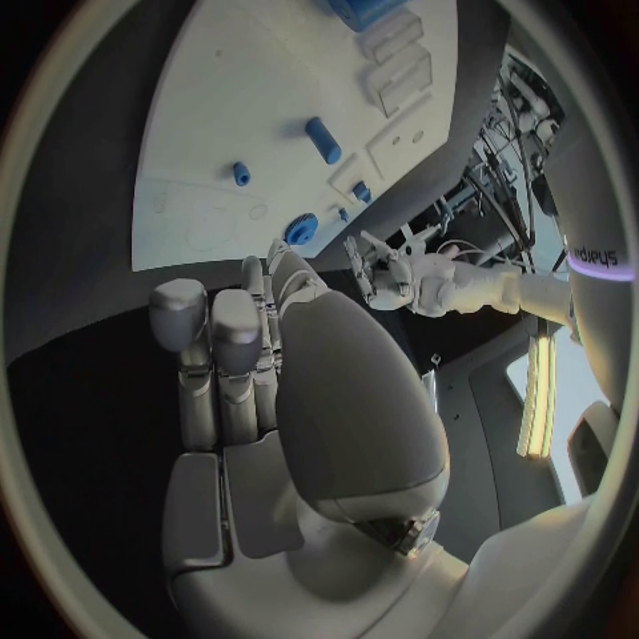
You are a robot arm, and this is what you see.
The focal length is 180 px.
When point (431, 340) and point (328, 237) are compared by camera distance, the farther is point (431, 340).
The camera is separated from point (217, 228) by 7.6 inches.
Seen from the camera, point (266, 204) lies at a depth of 8.3 inches.
The real-world distance between point (431, 340) and point (172, 189) is approximately 129.9 inches.
The depth of point (317, 177) is 8.5 inches.
Between point (284, 226) and point (172, 189), the object deeper in the scene is point (284, 226).
